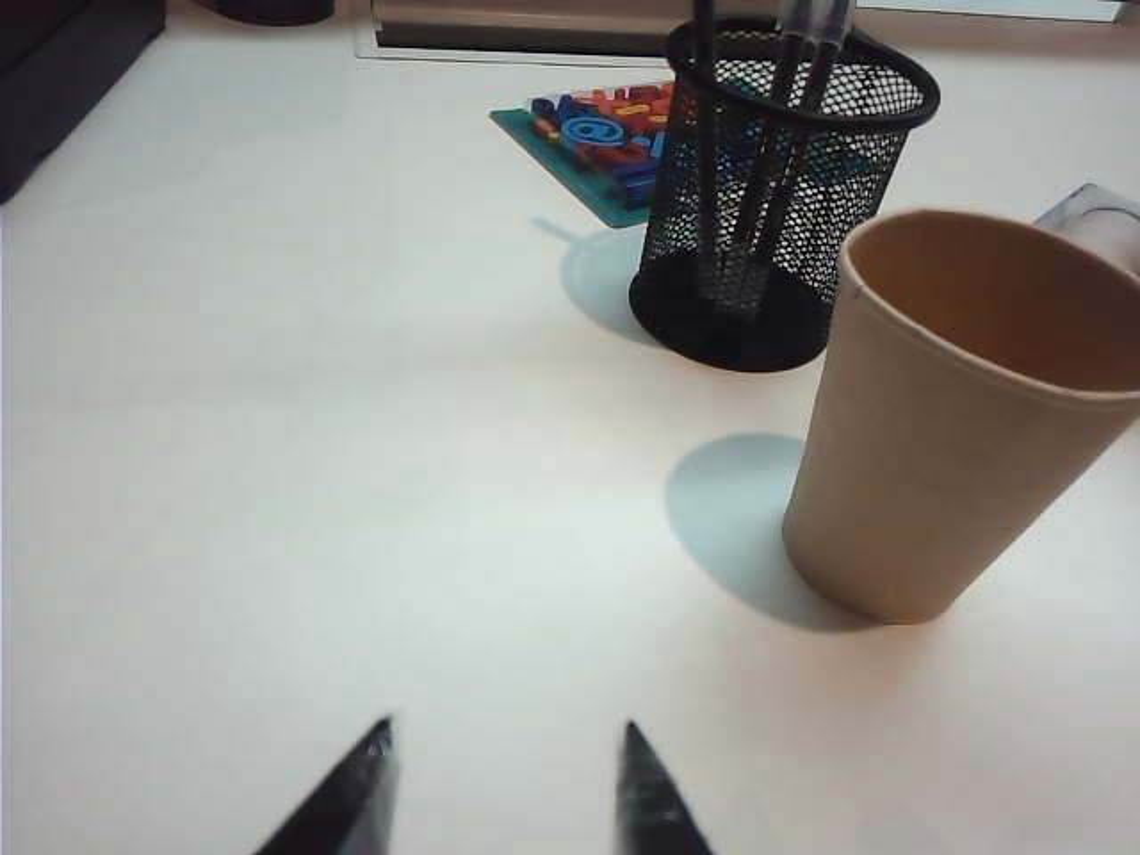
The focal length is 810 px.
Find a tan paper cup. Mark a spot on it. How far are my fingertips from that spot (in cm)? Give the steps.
Where the fingertips would meet: pixel (506, 753), depth ≈ 9.5 cm
Tan paper cup: pixel (980, 382), depth ≈ 16.1 cm
Forward = object depth − fingertip depth = 16.1 − 9.5 = 6.6 cm
Right of the fingertips ≈ 8.8 cm
Down from the fingertips ≈ -4.7 cm
Straight-line distance = √(forward² + right² + down²) = √(6.6² + 8.8² + (-4.7)²) = 12.0 cm
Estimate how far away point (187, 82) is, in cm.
43.4
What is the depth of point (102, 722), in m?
0.182
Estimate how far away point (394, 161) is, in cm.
39.4
